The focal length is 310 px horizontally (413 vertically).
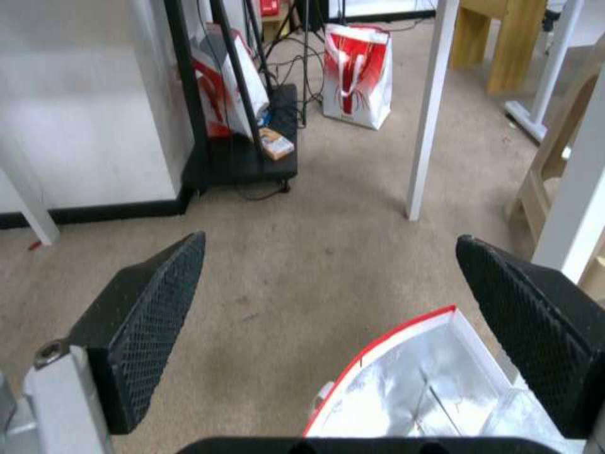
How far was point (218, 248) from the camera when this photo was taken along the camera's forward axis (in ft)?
3.165

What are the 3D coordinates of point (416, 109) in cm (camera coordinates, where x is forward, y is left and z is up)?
(155.0, -55.8, 45.0)

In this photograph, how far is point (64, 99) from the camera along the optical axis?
0.872 metres

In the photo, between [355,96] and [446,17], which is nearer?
[446,17]

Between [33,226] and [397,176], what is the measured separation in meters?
1.252

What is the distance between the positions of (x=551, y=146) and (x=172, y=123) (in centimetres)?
113.5

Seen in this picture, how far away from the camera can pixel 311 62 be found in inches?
78.65

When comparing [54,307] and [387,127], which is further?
[387,127]

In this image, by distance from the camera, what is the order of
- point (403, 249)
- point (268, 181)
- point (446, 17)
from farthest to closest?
point (268, 181), point (403, 249), point (446, 17)

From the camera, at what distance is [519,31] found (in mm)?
1584

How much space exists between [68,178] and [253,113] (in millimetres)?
626

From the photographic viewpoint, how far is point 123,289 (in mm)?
81

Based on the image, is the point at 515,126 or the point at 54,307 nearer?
the point at 54,307

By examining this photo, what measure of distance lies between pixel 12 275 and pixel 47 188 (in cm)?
22.3

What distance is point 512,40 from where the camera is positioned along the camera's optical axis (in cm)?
159.8

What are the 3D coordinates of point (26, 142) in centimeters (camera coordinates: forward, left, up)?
(92.7, 85.1, 19.6)

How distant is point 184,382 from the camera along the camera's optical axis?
0.690m

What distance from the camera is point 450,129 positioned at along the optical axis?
55.28 inches

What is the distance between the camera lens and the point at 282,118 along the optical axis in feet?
4.372

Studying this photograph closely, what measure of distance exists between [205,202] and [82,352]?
3.640 feet

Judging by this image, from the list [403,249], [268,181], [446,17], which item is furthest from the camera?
[268,181]

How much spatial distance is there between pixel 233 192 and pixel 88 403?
112.7cm

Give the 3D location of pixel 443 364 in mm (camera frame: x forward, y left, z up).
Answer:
(451, -202, -150)
